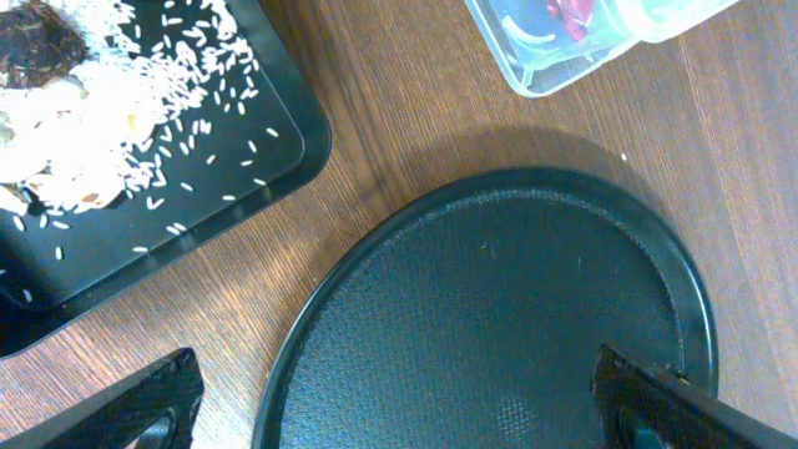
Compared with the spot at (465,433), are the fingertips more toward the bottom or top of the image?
The fingertips are nearer the top of the image than the spot at (465,433).

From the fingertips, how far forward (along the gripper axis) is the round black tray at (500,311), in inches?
Roughly 6.2 in ahead of the tips.

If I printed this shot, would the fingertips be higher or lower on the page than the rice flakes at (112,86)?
In the shot, the fingertips appear lower than the rice flakes at (112,86).

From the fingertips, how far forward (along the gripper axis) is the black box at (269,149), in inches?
Roughly 6.0 in ahead of the tips.

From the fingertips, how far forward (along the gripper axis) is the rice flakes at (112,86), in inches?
Roughly 5.4 in ahead of the tips.

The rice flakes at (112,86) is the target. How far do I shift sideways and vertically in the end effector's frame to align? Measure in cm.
In the gripper's frame, pointing the fingers straight at the rice flakes at (112,86) calls for a shift of 14.2 cm to the left and 4.7 cm up.

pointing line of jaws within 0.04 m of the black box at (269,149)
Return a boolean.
false

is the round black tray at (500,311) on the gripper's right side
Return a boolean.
true

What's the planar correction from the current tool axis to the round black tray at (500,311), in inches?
It's 2.8 in to the right and 4.2 in down.

